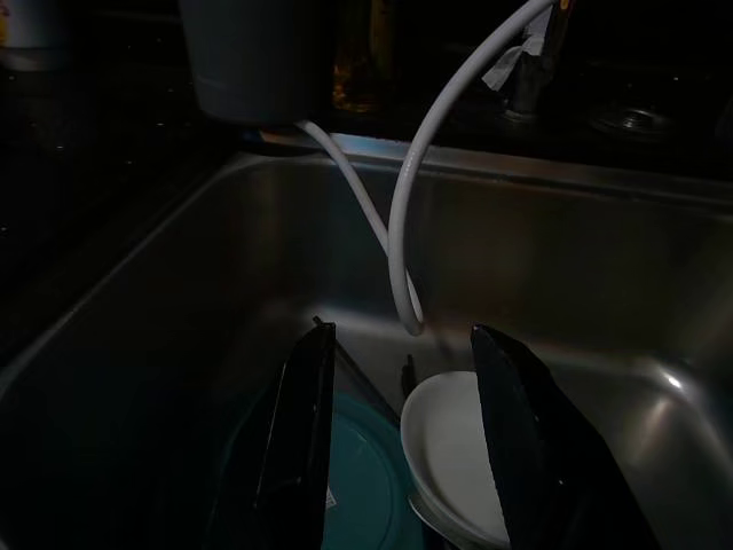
Measured point to point, the teal plate at (361, 482) and the surface at (370, 187) are 26cm apart.
From the viewpoint of this photo, the teal plate at (361, 482) is 37cm away.
The camera sees the surface at (470, 195) at a depth of 42cm.
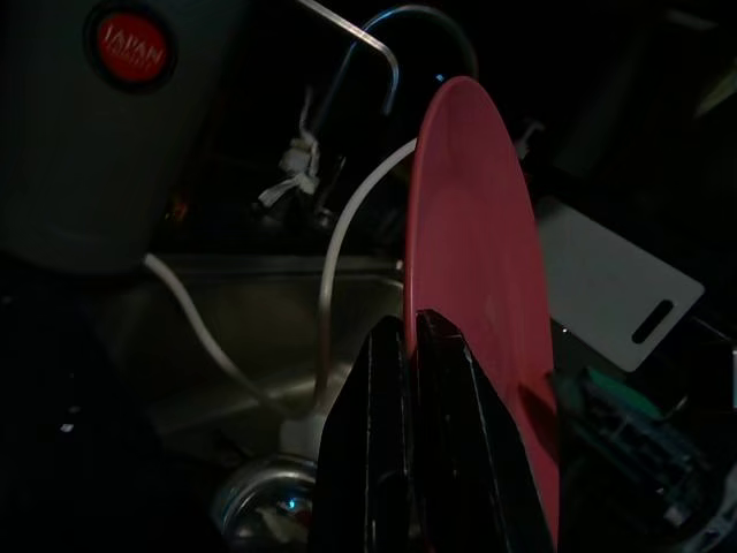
Measured point to point, the surface at (515, 358) and the surface at (278, 225) are 42cm apart.
From the viewpoint of this photo, the surface at (268, 499) is 42cm away.
The camera sees the plate at (471, 278) at a depth of 19cm.
